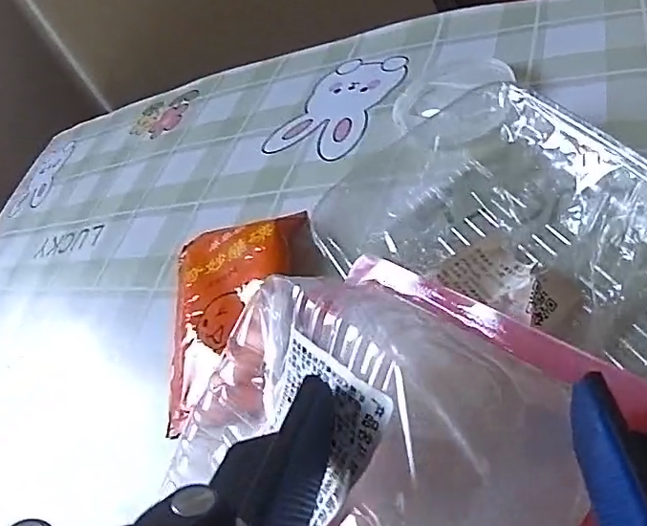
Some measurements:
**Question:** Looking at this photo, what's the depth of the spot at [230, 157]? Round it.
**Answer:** 38 cm

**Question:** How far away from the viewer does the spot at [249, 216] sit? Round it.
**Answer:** 32 cm

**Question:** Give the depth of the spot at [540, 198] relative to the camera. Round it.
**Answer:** 23 cm

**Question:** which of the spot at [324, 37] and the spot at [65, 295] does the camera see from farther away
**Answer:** The spot at [324, 37]

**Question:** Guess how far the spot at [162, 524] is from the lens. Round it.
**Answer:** 7 cm

